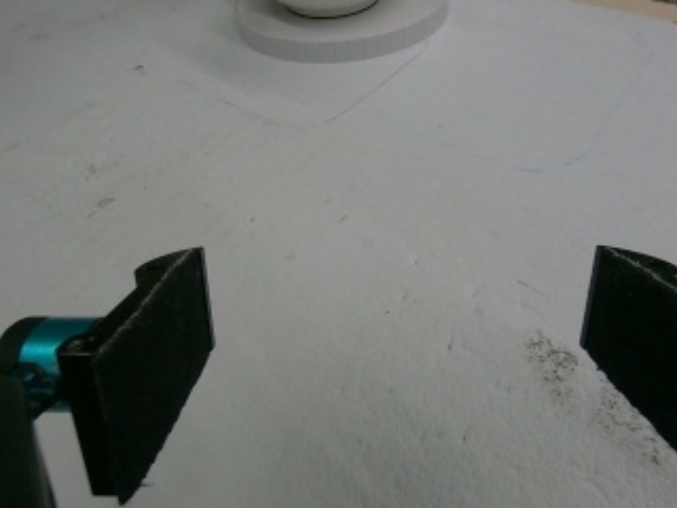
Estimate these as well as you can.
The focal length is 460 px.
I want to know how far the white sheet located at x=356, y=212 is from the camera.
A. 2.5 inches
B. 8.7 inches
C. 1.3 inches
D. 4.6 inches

B.

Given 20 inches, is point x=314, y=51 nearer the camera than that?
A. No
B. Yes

B.

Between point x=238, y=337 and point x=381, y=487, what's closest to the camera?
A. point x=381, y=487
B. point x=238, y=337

A.

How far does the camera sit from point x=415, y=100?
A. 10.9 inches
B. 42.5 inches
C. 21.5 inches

A.

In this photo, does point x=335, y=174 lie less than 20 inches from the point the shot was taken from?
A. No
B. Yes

B.

